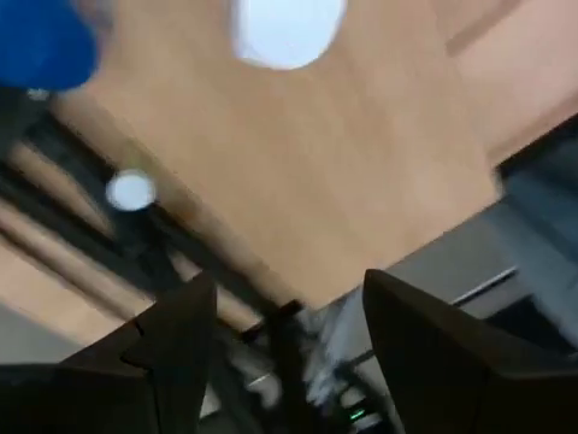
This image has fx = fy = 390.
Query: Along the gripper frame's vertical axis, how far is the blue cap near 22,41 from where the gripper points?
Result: Up: 2.7 inches.
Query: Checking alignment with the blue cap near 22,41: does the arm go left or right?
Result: Left.
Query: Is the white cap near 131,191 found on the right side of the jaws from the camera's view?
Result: No.
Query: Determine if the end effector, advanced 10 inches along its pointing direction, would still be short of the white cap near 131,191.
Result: No.
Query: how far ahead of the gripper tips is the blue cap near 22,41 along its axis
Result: About 2.2 inches.
